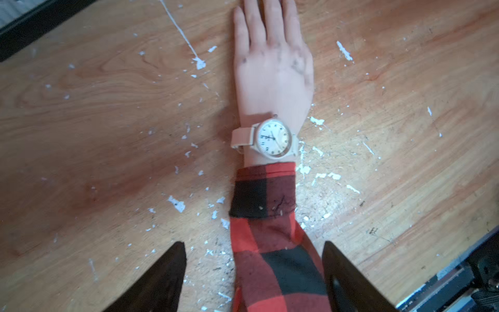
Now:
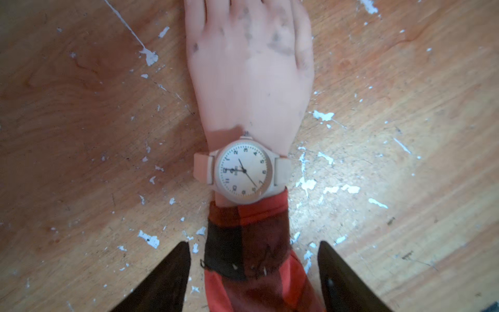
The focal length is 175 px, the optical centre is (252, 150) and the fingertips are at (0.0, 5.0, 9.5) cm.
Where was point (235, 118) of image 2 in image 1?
[267, 107]
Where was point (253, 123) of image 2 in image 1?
[278, 112]
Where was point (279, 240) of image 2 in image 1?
[291, 193]
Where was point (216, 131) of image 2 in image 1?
[252, 115]
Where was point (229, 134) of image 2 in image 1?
[262, 116]
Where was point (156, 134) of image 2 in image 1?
[195, 118]
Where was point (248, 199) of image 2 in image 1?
[275, 157]
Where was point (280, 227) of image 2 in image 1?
[291, 184]
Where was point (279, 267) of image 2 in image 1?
[289, 214]
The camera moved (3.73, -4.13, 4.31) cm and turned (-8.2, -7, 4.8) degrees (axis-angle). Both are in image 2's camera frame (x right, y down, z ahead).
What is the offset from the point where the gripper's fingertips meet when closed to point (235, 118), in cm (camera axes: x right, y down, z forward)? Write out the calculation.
In image 1: (267, 107)
Lens distortion: small
Without the rotation = (267, 107) rotated by (8.2, 7, -4.8) degrees = (285, 76)
Disparity in x = 285 - 235 = 50 px
Pixels from centre = 285 - 252 = 33 px
Depth = (focal length · move right - pixels from centre · move ahead) / disparity = (175 · 3.73 - 33 · 4.31) / 50 = (652.75 - 142.23) / 50 = 510.52 / 50 = 10.2 cm
Right of the camera = (x - centre x) · depth / focal length = (235 - 252) · 10.2 / 175 = -1.0 cm
Down from the camera = (y - centre y) · depth / focal length = (118 - 150) · 10.2 / 175 = -1.9 cm
From the fingertips = (right, down, depth) - fingertips = (-1.0, -1.9, 10.2) - (0.0, 5.0, 9.5) = (-1.0, -6.9, 0.7) cm
If I closed now, would that point be between the fingertips? no
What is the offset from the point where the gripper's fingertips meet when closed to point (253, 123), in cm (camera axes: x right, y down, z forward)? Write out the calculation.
In image 1: (278, 112)
Lens distortion: small
Without the rotation = (278, 112) rotated by (8.2, 7, -4.8) degrees = (297, 80)
Disparity in x = 297 - 253 = 44 px
Pixels from centre = 297 - 252 = 45 px
Depth = (focal length · move right - pixels from centre · move ahead) / disparity = (175 · 3.73 - 45 · 4.31) / 44 = (652.75 - 193.95) / 44 = 458.8 / 44 = 10.4 cm
Right of the camera = (x - centre x) · depth / focal length = (253 - 252) · 10.4 / 175 = 0.1 cm
Down from the camera = (y - centre y) · depth / focal length = (123 - 150) · 10.4 / 175 = -1.6 cm
From the fingertips = (right, down, depth) - fingertips = (0.1, -1.6, 10.4) - (0.0, 5.0, 9.5) = (0.1, -6.6, 0.9) cm
If I closed now, would that point be between the fingertips? no
